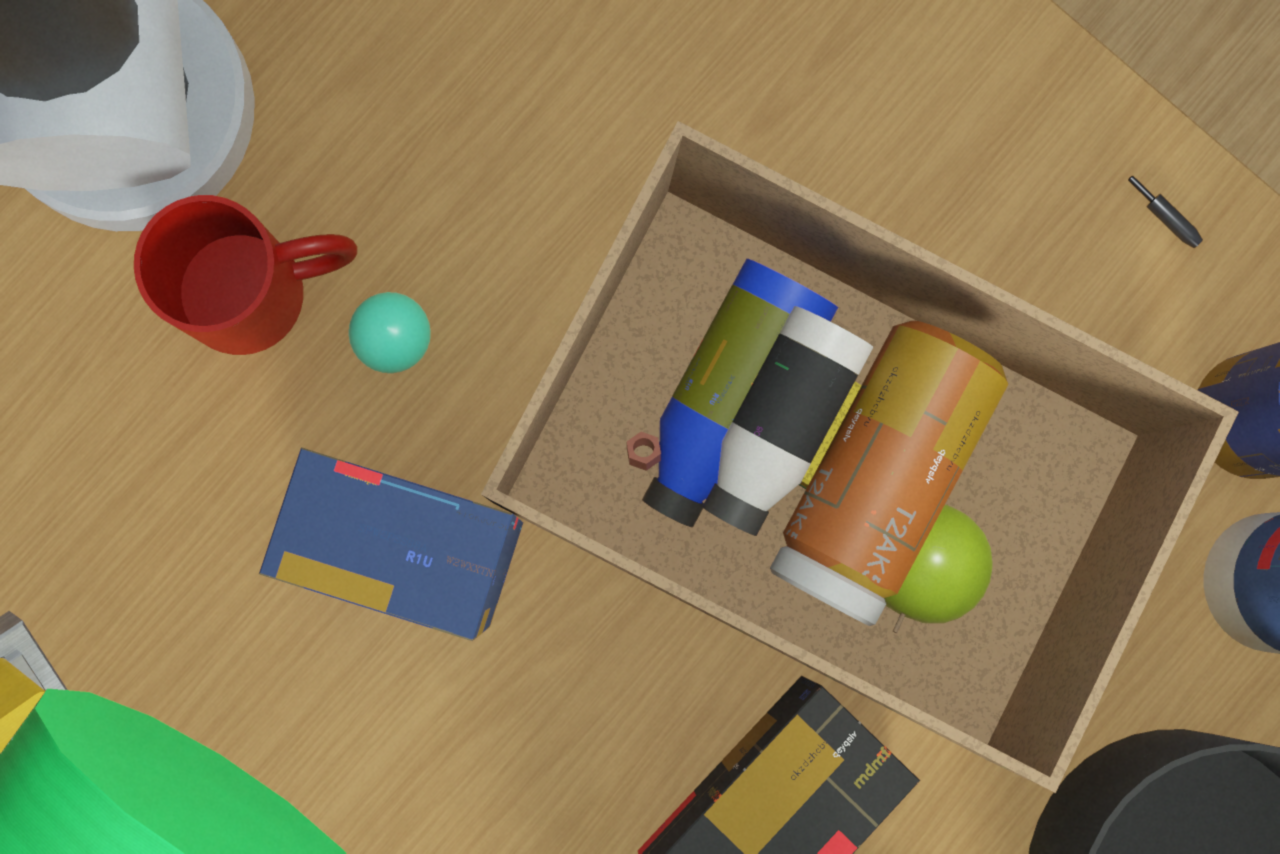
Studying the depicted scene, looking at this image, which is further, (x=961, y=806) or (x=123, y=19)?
(x=961, y=806)

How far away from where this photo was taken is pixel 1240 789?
86.6 cm

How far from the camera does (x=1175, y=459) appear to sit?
0.80 metres

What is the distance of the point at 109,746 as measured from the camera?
1.365 ft

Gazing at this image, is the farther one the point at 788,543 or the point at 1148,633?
the point at 1148,633

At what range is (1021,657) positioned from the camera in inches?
34.16

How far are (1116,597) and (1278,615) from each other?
84 mm

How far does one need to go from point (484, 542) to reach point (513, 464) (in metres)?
0.08

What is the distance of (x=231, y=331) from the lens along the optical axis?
0.79 metres

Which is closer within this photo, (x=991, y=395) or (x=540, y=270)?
(x=991, y=395)

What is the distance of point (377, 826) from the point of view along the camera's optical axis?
0.85m

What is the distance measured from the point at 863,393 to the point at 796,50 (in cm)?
22.7

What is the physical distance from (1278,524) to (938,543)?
17.9 centimetres

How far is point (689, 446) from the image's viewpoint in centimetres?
79.9

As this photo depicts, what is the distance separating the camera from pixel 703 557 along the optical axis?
0.86 metres

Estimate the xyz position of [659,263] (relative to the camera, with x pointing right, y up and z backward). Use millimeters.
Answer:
(11, 89, -877)

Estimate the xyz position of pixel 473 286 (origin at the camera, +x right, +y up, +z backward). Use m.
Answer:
(-0.090, 0.076, -0.875)
